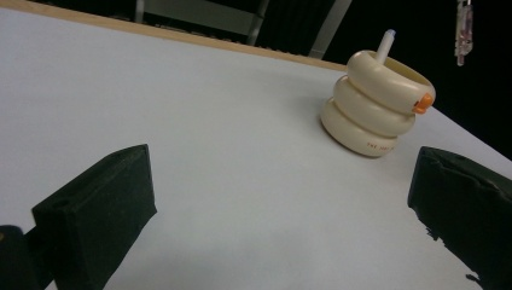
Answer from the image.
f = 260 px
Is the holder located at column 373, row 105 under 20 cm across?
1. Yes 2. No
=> 1. Yes
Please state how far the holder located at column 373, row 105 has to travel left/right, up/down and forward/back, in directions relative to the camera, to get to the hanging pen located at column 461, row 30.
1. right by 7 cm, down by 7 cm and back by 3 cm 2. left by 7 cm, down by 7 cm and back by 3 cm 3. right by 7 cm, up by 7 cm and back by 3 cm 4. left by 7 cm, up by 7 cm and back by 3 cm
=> 3. right by 7 cm, up by 7 cm and back by 3 cm
